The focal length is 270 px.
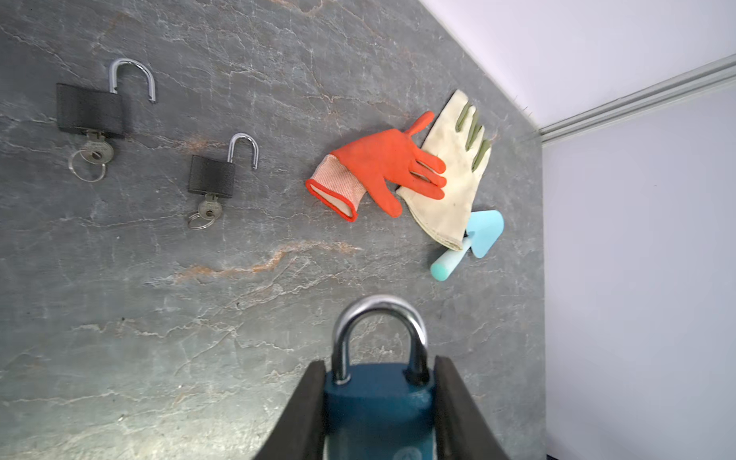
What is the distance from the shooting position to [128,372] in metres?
0.193

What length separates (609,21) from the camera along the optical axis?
1.489ft

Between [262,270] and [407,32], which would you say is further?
[407,32]

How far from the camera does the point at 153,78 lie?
21.7 cm

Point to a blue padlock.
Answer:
(380, 402)

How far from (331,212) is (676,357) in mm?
628

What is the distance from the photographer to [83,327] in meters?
0.182

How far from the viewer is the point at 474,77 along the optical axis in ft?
1.690

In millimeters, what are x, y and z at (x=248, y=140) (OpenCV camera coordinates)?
(-112, -80, 254)

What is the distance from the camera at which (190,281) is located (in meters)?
0.218

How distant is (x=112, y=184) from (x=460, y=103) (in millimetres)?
464

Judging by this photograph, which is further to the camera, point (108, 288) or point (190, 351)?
point (190, 351)

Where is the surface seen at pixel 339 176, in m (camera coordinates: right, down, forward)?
(-0.030, -0.054, 0.290)

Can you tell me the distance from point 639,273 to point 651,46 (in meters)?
0.401

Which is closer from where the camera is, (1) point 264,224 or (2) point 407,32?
(1) point 264,224

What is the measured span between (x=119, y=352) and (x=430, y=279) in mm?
322

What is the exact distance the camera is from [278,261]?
25.9 cm

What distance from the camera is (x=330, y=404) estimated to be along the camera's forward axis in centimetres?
8.0
